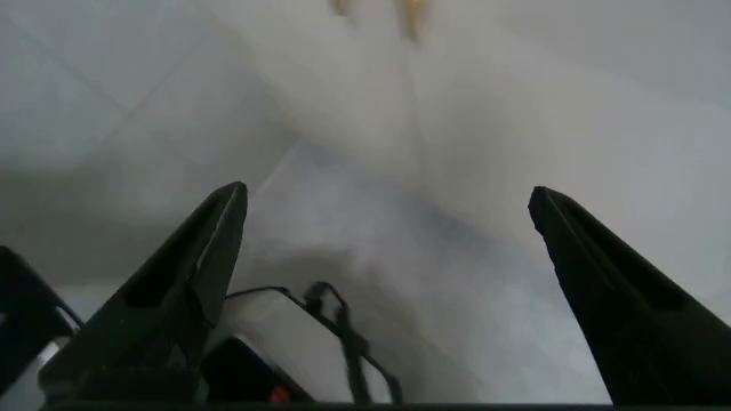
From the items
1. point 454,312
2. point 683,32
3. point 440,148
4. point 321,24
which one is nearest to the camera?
point 683,32

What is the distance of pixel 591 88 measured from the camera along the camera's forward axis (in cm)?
30.9

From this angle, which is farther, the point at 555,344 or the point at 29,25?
the point at 555,344

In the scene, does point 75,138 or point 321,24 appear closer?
point 321,24

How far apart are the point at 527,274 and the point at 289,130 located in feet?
2.139

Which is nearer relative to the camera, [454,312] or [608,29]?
[608,29]

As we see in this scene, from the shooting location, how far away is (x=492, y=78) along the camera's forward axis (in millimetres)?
365

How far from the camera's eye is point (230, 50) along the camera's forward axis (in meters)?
0.718

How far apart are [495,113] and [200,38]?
0.541 metres

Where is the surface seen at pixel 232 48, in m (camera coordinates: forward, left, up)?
(0.696, 0.245, 0.295)

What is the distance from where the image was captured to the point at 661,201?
1.256ft

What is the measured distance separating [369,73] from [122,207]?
552 mm

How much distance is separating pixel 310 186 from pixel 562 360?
2.166 feet

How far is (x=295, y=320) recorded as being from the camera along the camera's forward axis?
832 millimetres

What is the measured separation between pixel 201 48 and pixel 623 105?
0.661 m

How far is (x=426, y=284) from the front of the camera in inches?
31.14

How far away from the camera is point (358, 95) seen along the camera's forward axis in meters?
0.561

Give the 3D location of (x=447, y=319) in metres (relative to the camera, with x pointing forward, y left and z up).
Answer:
(0.753, -0.167, -0.227)

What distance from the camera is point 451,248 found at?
809 mm

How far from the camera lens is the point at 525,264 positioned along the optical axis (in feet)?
2.485

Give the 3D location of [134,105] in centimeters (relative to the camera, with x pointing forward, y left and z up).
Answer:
(63.8, 39.4, 17.3)

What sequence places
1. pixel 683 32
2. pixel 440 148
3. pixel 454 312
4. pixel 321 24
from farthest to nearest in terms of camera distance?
pixel 454 312, pixel 440 148, pixel 321 24, pixel 683 32

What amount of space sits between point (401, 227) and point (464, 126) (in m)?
0.414
